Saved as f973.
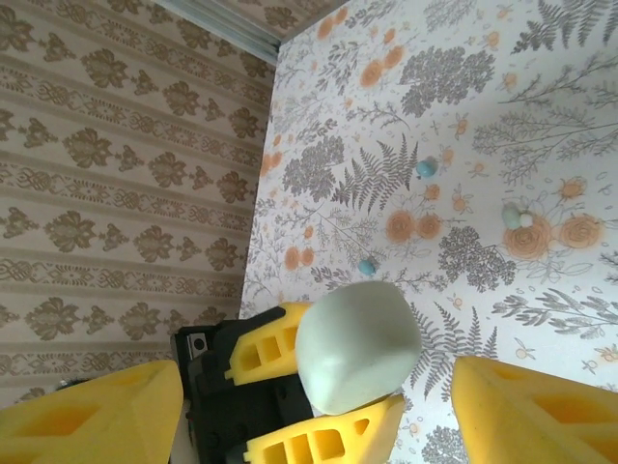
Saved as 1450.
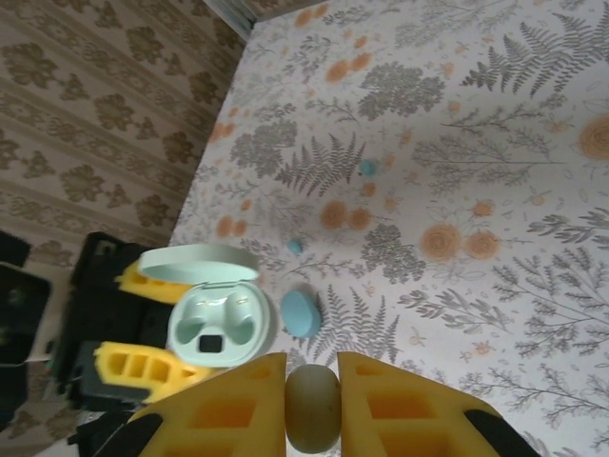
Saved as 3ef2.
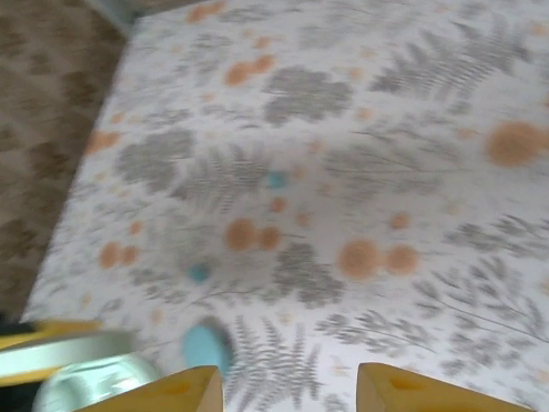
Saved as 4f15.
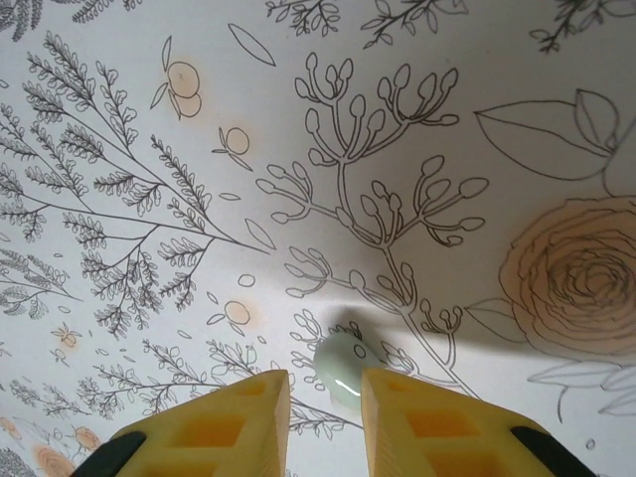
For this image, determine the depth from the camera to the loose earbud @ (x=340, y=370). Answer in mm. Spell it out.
One hundred five millimetres
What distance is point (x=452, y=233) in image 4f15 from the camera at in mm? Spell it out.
Eighty-nine millimetres
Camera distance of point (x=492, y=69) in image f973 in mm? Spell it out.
Three hundred ninety-nine millimetres
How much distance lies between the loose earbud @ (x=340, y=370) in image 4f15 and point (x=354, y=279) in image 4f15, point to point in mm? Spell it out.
Twenty-five millimetres
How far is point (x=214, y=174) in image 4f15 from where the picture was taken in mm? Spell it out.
One hundred six millimetres
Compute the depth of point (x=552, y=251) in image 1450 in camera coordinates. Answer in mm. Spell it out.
Three hundred twenty-six millimetres
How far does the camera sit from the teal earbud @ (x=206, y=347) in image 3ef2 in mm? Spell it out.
Four hundred thirty-four millimetres
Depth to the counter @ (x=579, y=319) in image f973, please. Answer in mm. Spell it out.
Three hundred two millimetres
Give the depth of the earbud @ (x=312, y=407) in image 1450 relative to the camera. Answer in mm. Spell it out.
Seventy-eight millimetres
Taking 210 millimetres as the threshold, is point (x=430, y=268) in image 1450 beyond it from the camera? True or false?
True
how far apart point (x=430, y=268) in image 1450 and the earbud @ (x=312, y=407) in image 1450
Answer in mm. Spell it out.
Three hundred thirty-five millimetres
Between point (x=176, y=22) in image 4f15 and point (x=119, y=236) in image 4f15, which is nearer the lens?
Point (x=176, y=22) in image 4f15
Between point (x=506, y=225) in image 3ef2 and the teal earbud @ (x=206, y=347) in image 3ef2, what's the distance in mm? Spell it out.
Three hundred one millimetres
